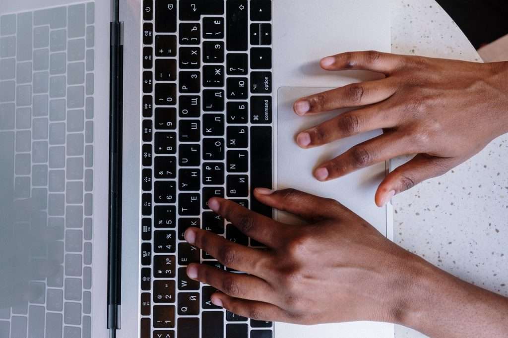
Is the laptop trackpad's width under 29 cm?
Yes
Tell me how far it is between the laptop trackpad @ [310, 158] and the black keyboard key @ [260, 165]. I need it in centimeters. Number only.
3.8
